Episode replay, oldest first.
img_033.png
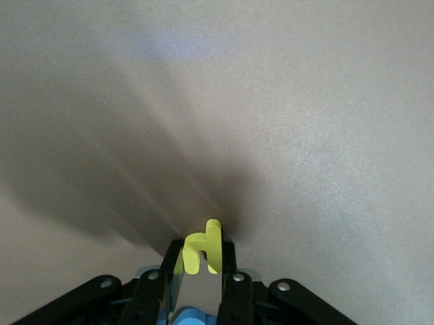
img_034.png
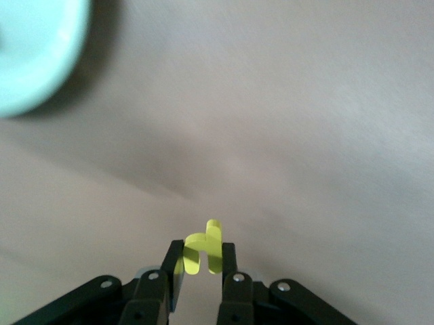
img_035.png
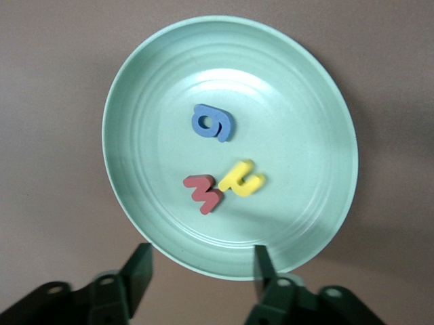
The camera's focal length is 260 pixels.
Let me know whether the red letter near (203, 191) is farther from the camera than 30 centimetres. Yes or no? no
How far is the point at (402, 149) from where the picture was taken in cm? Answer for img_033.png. The point at (402, 149) sits 13.6 centimetres from the camera.
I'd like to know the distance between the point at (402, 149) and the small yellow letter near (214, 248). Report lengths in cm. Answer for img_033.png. The Euclidean distance from the point at (402, 149) to the small yellow letter near (214, 248) measures 11.3 centimetres.
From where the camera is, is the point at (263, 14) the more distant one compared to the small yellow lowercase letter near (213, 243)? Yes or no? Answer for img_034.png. yes
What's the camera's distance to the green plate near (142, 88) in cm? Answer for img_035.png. The green plate near (142, 88) appears at a camera distance of 21.4 centimetres.
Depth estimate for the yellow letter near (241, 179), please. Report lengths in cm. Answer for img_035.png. Relative to the camera, the yellow letter near (241, 179) sits at a depth of 20.9 centimetres.
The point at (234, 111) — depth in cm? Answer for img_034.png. The range from the camera to the point at (234, 111) is 20.5 centimetres.
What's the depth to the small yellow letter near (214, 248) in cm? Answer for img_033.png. The distance from the camera to the small yellow letter near (214, 248) is 14.5 centimetres.
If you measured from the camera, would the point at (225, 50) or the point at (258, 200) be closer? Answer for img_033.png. Between the point at (225, 50) and the point at (258, 200), the lens is nearest to the point at (225, 50).
